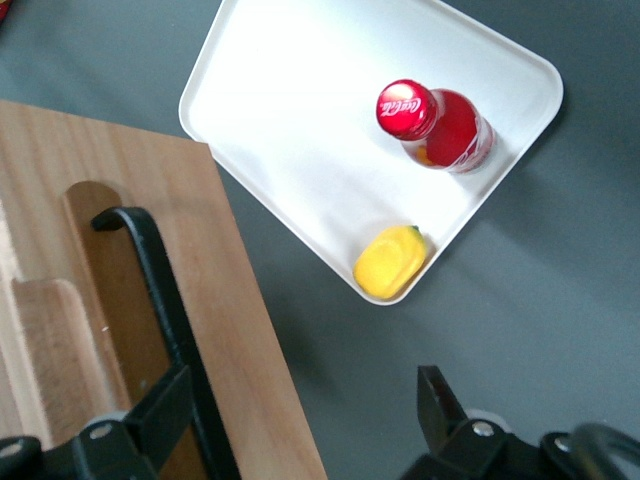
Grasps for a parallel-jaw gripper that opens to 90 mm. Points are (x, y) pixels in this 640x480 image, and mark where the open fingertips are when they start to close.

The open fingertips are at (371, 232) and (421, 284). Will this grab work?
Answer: Yes

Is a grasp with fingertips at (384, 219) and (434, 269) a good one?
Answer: Yes

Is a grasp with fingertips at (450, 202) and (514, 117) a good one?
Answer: No

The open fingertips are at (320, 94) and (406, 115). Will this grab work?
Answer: No

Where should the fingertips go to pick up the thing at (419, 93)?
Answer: [[391, 159], [448, 76]]

